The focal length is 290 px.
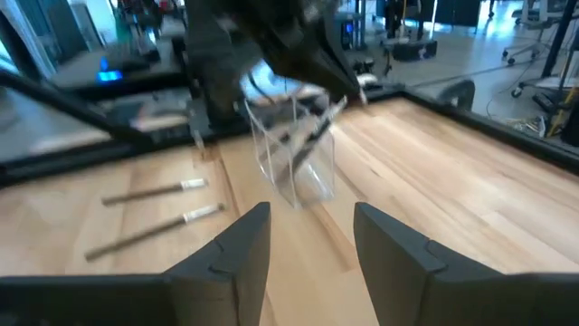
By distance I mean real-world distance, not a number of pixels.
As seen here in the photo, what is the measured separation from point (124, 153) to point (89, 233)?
0.563 ft

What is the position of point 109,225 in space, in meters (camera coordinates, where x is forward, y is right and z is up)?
(0.344, -0.210, -0.071)

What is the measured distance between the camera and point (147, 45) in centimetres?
89.0

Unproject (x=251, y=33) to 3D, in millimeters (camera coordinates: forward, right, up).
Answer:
(239, -29, 108)

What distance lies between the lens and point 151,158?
1.554ft

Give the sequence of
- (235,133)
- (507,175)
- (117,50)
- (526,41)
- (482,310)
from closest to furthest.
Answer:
(482,310)
(507,175)
(235,133)
(117,50)
(526,41)

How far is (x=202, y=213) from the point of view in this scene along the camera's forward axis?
348 mm

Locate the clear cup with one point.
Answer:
[294, 148]

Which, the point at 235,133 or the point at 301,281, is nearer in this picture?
the point at 301,281

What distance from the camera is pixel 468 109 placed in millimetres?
542

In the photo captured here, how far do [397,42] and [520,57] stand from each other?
4.671ft

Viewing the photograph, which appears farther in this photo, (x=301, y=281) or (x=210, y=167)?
(x=210, y=167)

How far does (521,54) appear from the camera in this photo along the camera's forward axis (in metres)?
3.51

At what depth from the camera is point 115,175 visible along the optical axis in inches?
17.31

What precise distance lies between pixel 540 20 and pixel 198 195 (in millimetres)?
4217

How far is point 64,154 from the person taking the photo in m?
0.48

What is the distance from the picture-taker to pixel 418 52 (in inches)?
146.68

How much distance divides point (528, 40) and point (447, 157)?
188.72 inches
